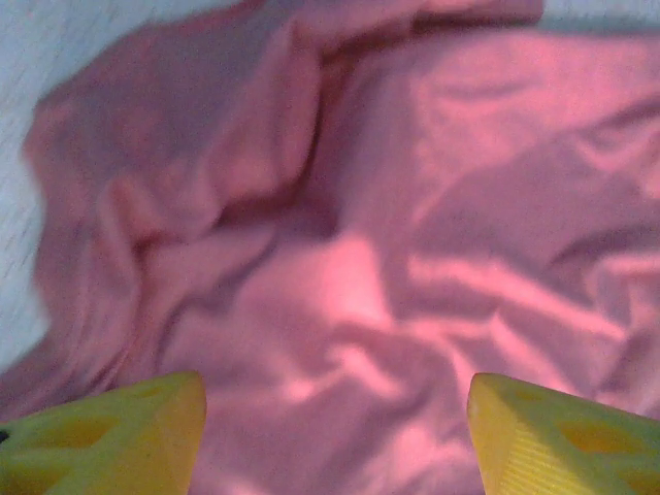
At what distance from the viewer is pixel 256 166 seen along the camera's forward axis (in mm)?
228

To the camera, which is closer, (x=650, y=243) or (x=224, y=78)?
(x=224, y=78)

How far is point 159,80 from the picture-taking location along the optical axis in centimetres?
21.9

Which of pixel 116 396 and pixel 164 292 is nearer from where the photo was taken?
pixel 116 396

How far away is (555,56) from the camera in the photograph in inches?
10.54

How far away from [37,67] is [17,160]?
50 mm

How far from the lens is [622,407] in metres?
0.275

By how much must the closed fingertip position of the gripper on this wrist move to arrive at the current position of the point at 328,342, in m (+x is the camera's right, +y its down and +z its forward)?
(-0.002, 0.022, 0.142)

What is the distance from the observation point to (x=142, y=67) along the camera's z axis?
218 millimetres

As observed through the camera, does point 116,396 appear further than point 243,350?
No

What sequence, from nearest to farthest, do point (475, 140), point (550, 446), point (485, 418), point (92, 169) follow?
point (550, 446) < point (485, 418) < point (92, 169) < point (475, 140)

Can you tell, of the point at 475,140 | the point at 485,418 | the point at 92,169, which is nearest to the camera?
the point at 485,418

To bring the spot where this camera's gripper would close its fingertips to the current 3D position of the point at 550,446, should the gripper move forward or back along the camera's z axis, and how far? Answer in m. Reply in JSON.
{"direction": "back", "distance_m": 0.033}

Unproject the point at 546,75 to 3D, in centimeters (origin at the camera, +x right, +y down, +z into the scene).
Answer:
(14.5, -11.5, 26.7)

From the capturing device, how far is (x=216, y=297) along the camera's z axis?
0.731ft

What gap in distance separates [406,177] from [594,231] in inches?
5.43

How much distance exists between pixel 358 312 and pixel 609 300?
0.174 meters

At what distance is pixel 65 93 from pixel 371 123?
0.168 m

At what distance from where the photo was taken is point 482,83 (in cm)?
25.8

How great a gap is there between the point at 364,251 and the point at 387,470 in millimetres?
134

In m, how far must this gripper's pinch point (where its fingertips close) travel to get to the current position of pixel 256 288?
0.141

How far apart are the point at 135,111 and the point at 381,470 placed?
25.0cm

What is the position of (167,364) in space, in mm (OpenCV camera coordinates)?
(-88, 64, 217)

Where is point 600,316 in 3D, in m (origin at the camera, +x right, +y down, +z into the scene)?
(0.181, 0.046, 0.265)

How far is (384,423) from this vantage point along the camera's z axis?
0.790 feet

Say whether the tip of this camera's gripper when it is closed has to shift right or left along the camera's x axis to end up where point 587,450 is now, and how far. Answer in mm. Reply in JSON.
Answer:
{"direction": "right", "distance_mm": 44}

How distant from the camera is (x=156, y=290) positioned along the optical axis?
0.708 feet
